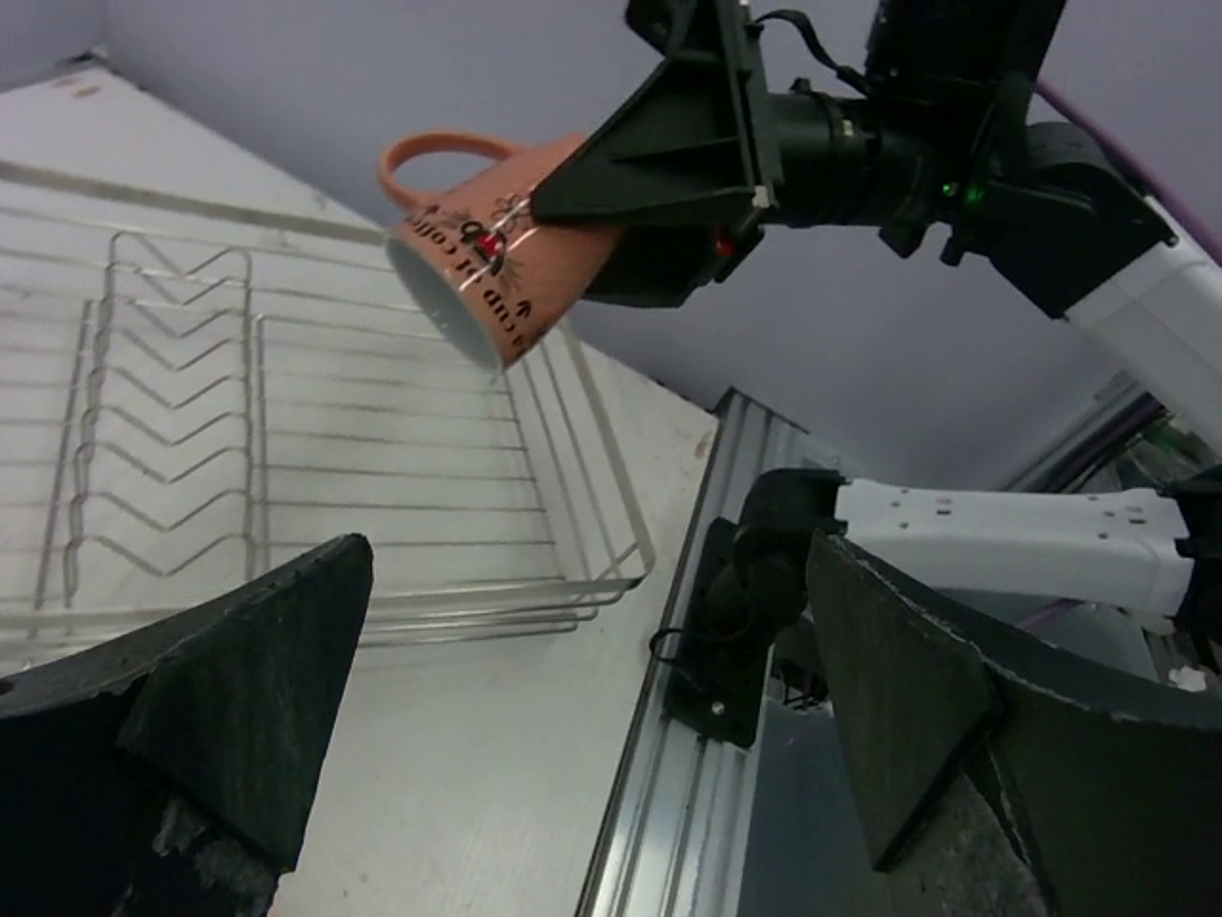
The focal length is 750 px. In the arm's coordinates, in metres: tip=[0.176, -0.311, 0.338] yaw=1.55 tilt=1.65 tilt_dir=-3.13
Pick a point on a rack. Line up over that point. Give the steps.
Rack: pixel (287, 449)
Spot straight below the gripper: below the picture
Offset right in the picture ≈ -0.116 m
Offset up in the picture ≈ 0.299 m
Picture right, in the arm's axes = (cos(yaw), sin(yaw)) = (cos(1.55), sin(1.55)) = (0.021, 1.000)
Picture up, in the arm's axes = (-sin(yaw), cos(yaw)) = (-1.000, 0.021)
Move = offset right * picture right + offset up * picture up = -0.116 * (0.021, 1.000) + 0.299 * (-1.000, 0.021) = (-0.301, -0.110) m
New position = tip + move = (0.176, -0.311) + (-0.301, -0.110) = (-0.125, -0.421) m
Distance to move = sqrt((-0.301)^2 + (-0.110)^2) = 0.320 m
Lined up to begin with (within 0.02 m)? 0.320 >= 0.02, so no
